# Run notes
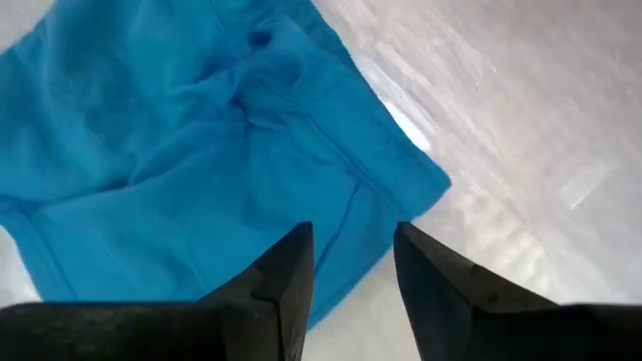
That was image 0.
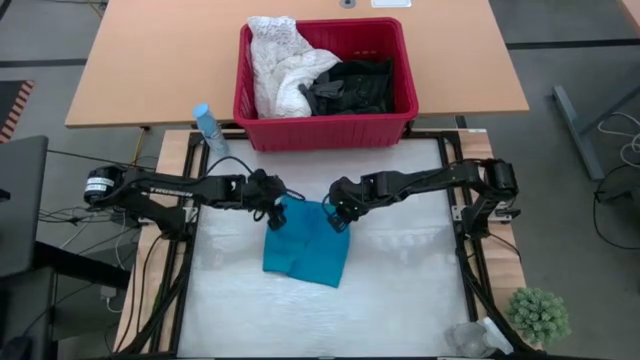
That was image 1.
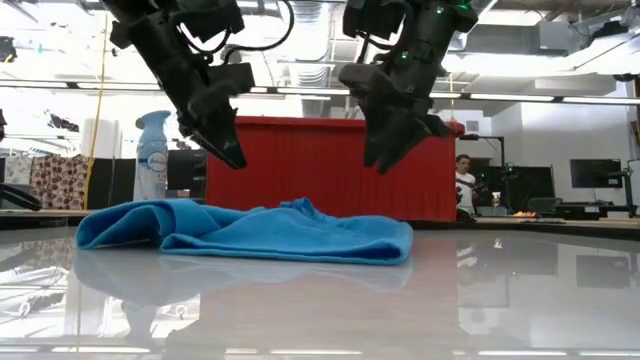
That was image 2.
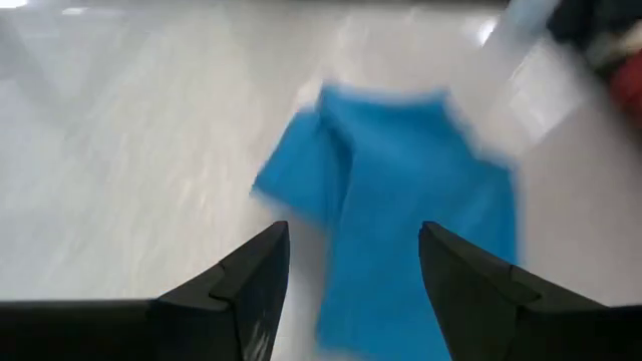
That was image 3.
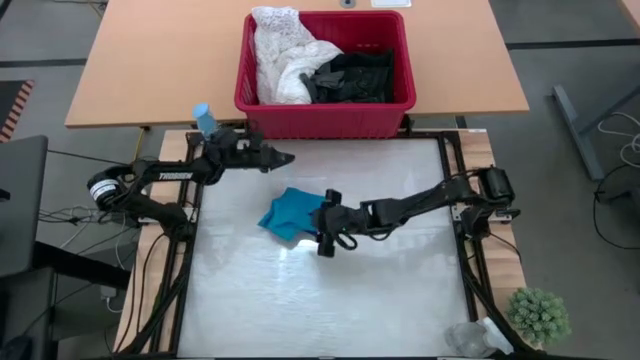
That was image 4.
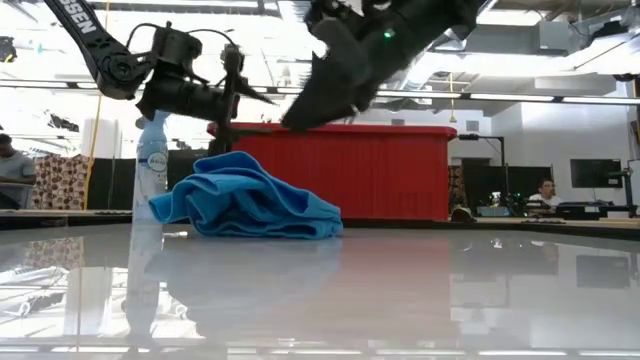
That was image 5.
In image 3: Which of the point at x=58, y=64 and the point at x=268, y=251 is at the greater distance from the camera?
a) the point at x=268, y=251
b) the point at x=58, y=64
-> b) the point at x=58, y=64
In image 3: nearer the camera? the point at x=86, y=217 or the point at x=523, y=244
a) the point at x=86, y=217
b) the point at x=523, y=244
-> a) the point at x=86, y=217
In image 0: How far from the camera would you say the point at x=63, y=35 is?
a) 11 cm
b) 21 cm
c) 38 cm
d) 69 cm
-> b) 21 cm
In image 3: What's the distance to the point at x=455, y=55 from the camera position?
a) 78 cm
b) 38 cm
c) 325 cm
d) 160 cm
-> b) 38 cm
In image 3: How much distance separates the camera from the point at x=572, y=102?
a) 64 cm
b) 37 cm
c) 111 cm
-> b) 37 cm
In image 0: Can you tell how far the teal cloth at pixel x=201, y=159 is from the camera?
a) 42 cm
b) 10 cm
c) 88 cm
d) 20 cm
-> d) 20 cm
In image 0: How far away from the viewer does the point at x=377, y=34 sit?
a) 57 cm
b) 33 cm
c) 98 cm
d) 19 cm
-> d) 19 cm
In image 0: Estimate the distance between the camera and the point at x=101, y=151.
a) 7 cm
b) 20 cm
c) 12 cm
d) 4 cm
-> b) 20 cm
